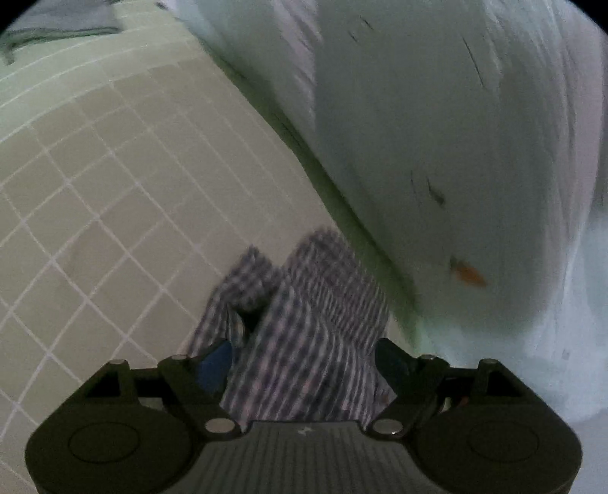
Prompt: From where the camera stands, is the surface at column 214, row 371 or the surface at column 236, row 132 closer?
Response: surface at column 214, row 371

Prompt: What's the camera depth reading for the surface at column 420, row 229? Measure in centimetres. Just the number.
Response: 31.8

Prompt: What distance is the surface at column 222, row 367 from the camera at? Measure in centimetres. Just the number.
Response: 11.8

Prompt: Is it the case that the surface at column 265, row 61 lies farther from the camera than the surface at column 77, row 368? Yes or no?
Response: yes

Prompt: Range to the surface at column 243, row 297? Measure in centimetres. Just the number.
Response: 22.0

